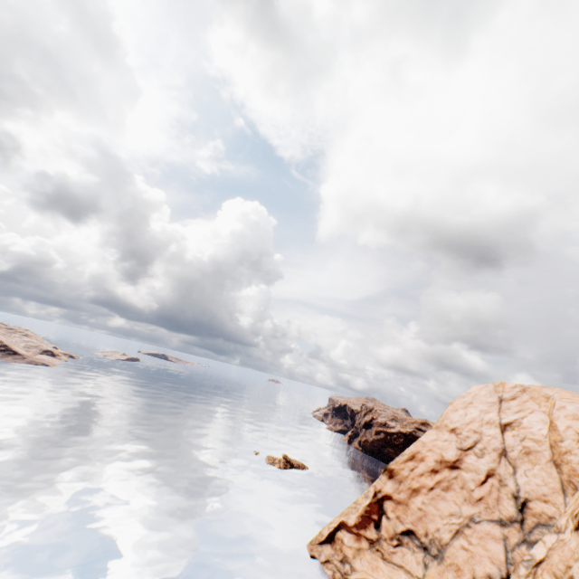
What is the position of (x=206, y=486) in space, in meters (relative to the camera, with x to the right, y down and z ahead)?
(-13.99, 33.26, 48.94)

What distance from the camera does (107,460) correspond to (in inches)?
1938

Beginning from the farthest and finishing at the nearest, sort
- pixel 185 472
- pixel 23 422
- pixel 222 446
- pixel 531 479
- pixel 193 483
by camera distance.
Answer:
pixel 222 446
pixel 23 422
pixel 185 472
pixel 193 483
pixel 531 479

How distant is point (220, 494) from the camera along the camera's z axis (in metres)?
47.3

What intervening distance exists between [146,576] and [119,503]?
1360 cm

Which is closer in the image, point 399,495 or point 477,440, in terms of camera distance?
point 477,440

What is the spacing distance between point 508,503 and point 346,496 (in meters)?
35.8

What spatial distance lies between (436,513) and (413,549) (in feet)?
16.9

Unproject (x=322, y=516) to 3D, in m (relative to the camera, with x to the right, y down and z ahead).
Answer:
(5.53, 37.94, 48.47)

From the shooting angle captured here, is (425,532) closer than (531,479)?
No

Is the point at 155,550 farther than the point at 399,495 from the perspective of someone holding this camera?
No

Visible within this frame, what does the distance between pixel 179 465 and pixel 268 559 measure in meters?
26.6

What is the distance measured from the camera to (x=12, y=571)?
2534cm

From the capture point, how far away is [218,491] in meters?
48.1

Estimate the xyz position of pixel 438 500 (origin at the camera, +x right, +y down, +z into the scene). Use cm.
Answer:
(1923, 2729, 3741)

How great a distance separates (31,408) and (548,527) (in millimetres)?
89977

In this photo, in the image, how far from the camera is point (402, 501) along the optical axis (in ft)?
135

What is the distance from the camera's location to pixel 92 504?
121 ft

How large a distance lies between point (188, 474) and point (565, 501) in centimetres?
5180

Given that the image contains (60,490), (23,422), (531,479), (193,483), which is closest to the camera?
(531,479)

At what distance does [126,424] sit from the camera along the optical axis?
69.1 metres

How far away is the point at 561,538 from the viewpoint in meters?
17.6

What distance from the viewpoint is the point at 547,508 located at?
2753cm
